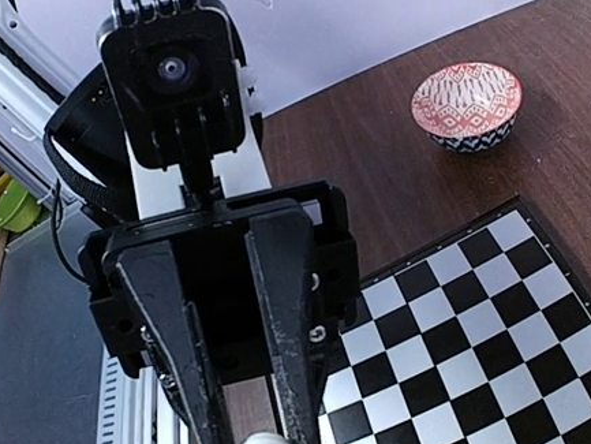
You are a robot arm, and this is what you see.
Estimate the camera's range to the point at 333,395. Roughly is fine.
14 inches
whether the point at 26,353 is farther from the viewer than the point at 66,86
Yes
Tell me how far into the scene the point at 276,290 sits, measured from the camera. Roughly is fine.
5 inches
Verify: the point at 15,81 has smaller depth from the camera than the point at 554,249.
Yes
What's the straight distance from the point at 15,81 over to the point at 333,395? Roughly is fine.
13 inches
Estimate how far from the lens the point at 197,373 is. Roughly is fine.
4 inches
